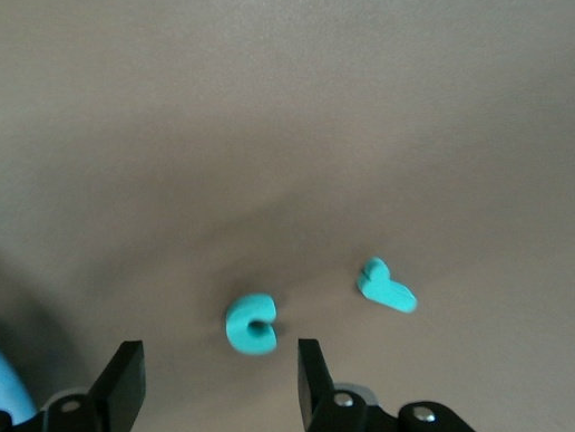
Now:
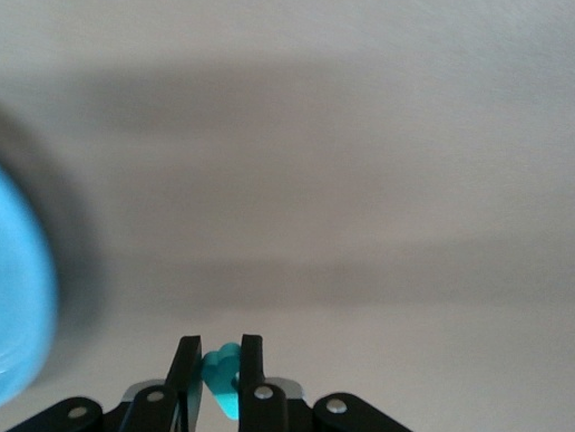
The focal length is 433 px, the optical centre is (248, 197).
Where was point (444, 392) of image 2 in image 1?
[512, 324]
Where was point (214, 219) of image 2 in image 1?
[183, 241]
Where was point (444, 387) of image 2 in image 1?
[509, 319]
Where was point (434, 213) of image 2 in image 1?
[413, 132]
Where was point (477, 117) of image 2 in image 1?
[411, 9]
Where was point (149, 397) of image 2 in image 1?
on the gripper
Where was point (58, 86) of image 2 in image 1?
out of view
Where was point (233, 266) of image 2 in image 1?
[226, 285]
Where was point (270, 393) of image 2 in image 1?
on the gripper
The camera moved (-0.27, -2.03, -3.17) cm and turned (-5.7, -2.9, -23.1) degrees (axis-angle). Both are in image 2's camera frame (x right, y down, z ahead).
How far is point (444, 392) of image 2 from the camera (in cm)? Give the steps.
Same point in image 1: (512, 324)
Lens distortion: small
With the camera's turn undone = (512, 324) rotated by (5.7, 2.9, 23.1) degrees = (469, 378)
Disparity in x = 469 - 444 = 25 px
Pixels from centre = 469 - 248 = 221 px
Depth = (focal length * move right - pixels from centre * move ahead) / disparity = (433 * (-0.27) - 221 * (-3.17)) / 25 = (-116.91 - (-700.57)) / 25 = 583.66 / 25 = 23.3 cm
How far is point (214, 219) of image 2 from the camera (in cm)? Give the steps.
Same point in image 1: (183, 241)
Lens distortion: small
With the camera's turn undone = (183, 241) rotated by (5.7, 2.9, 23.1) degrees = (201, 174)
Disparity in y = 174 - 219 = -45 px
Pixels from centre = 174 - 197 = -23 px
Depth = (focal length * move down - pixels from centre * move ahead) / disparity = (433 * (-2.03) - (-23) * (-3.17)) / (-45) = (-878.99 - 72.91) / (-45) = -951.9 / (-45) = 21.2 cm
